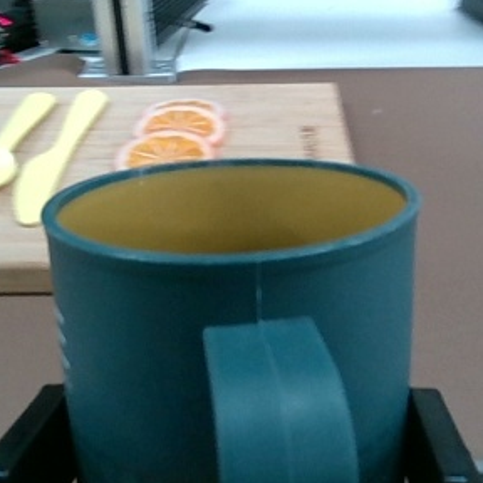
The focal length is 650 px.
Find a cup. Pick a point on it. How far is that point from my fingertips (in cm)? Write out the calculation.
Where the fingertips would meet: at (241, 434), depth ≈ 16.4 cm
Cup: at (233, 294), depth ≈ 10.3 cm
Forward = object depth - fingertip depth = 10.3 - 16.4 = -6.1 cm
Right of the fingertips ≈ 0.3 cm
Down from the fingertips ≈ -4.6 cm
Distance = √(forward² + right² + down²) = √((-6.1)² + 0.3² + (-4.6)²) = 7.6 cm
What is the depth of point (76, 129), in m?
0.41
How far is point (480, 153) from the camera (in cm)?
42.5
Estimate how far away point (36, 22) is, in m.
0.67
